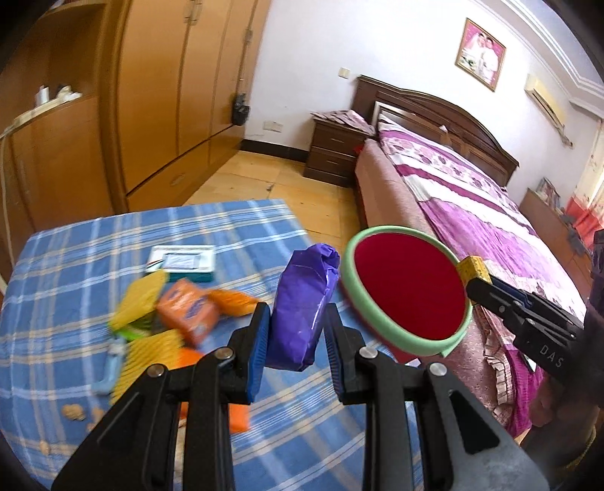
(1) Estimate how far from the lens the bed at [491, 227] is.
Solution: I'd estimate 872 millimeters.
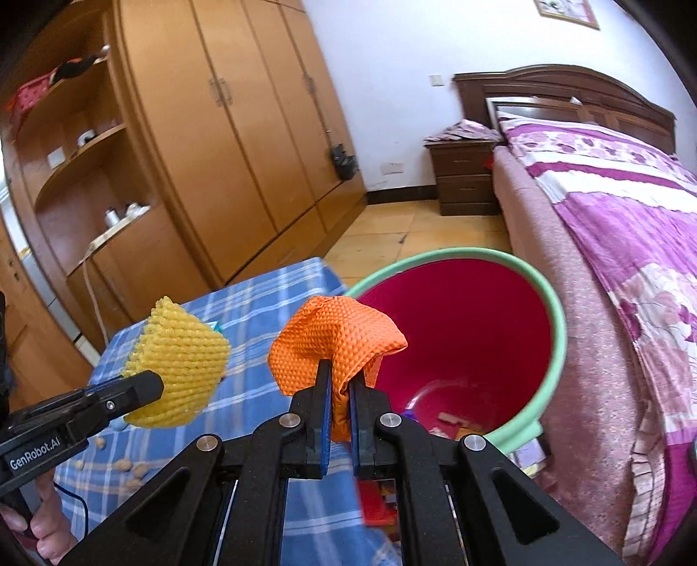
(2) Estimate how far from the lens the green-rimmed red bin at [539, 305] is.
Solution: I'd estimate 209 millimeters.
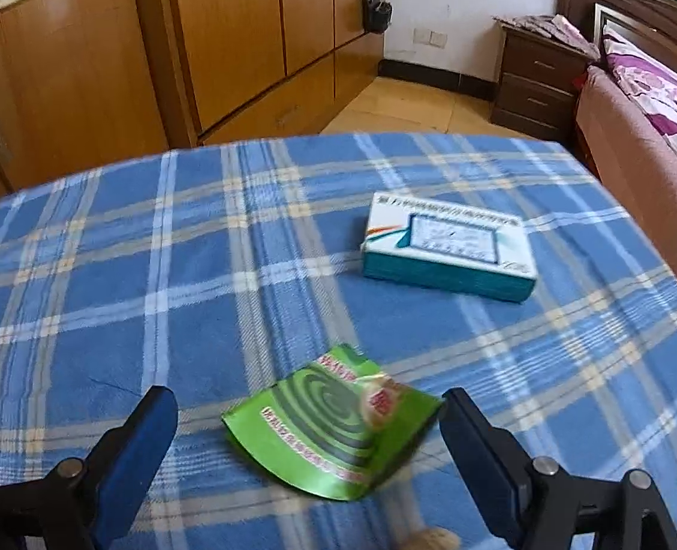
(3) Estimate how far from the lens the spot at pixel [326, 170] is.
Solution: I'd estimate 246 millimeters.
